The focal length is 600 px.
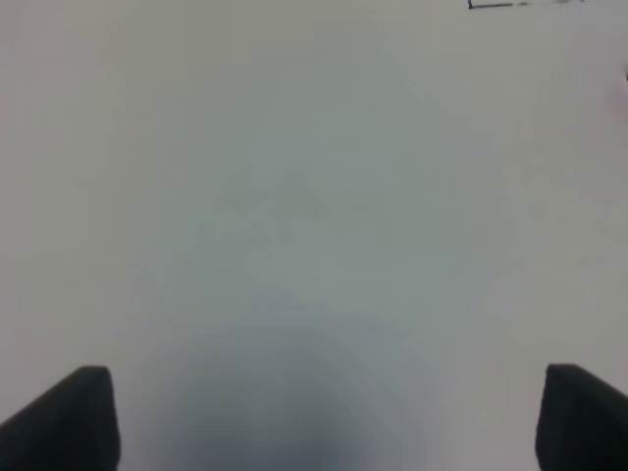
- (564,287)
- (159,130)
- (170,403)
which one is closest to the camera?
(170,403)

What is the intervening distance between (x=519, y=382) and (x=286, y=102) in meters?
0.250

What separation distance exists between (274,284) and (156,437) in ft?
0.377

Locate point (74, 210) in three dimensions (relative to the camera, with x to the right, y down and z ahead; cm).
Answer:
(-16.1, -1.5, 40.6)

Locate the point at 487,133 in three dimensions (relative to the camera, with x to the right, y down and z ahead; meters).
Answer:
(0.127, -0.071, 0.436)

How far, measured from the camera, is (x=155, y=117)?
1.426ft

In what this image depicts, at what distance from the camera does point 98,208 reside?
1.335 feet

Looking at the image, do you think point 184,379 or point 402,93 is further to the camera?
point 402,93

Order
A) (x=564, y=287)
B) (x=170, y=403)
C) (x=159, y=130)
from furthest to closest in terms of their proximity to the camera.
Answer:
(x=159, y=130) → (x=564, y=287) → (x=170, y=403)

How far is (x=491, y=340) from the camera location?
1.246 ft

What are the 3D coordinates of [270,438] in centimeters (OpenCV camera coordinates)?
(-2.5, 12.1, 35.3)

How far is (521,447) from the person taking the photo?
1.166 feet

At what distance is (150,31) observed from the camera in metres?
0.463

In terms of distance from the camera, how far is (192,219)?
0.406 metres

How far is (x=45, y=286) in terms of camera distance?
0.386m

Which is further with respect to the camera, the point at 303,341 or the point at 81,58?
the point at 81,58

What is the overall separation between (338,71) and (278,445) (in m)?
0.271

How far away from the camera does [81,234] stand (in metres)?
0.400

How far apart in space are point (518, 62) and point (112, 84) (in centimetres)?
30.6

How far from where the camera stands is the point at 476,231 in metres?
0.408

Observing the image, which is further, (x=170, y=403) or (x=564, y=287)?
(x=564, y=287)

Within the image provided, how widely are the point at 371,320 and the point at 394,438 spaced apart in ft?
0.235

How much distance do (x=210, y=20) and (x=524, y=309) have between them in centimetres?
31.6
